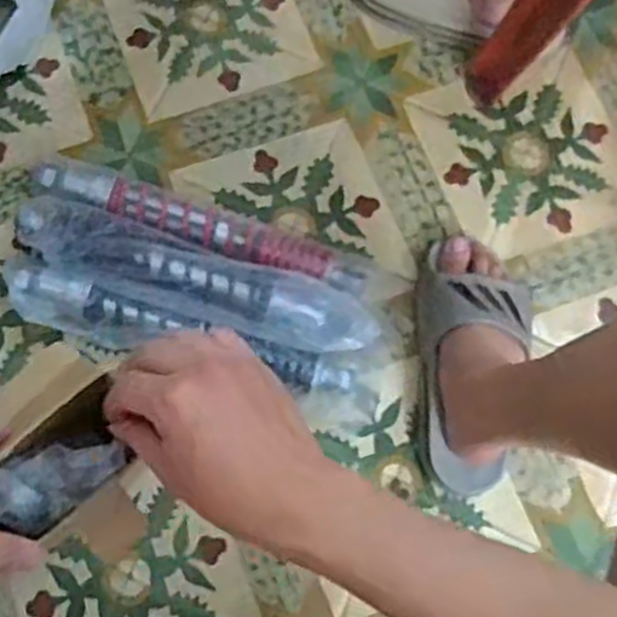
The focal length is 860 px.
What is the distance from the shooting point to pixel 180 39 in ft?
3.299

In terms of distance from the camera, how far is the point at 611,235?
3.342ft

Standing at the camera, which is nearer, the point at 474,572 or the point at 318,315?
the point at 474,572

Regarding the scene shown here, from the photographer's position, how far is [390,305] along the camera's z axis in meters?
0.952

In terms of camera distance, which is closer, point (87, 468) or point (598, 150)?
point (87, 468)

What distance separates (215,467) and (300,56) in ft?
2.348

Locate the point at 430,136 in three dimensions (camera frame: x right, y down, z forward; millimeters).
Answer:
(134, -198, 1016)

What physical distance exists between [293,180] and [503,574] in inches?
25.85

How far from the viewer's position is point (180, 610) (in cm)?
83.5

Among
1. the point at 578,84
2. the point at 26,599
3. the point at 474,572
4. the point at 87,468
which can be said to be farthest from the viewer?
the point at 578,84

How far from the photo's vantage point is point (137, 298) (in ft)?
2.801

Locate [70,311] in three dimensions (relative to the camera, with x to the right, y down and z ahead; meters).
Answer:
(-0.240, 0.003, 0.848)

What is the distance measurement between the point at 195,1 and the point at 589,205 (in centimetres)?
51.1

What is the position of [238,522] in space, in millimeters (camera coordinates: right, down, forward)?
(-35, 102, 419)

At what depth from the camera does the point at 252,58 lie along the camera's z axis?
1018mm

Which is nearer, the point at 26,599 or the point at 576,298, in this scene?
the point at 26,599

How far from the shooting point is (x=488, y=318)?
0.894m

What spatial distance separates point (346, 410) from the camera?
2.961 feet

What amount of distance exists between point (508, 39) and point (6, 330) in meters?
0.612

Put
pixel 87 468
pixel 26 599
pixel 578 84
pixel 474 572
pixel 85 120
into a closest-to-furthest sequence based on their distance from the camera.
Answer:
1. pixel 474 572
2. pixel 87 468
3. pixel 26 599
4. pixel 85 120
5. pixel 578 84

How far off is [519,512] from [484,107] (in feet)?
1.489

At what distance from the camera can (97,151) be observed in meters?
0.948

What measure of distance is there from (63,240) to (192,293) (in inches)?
5.52
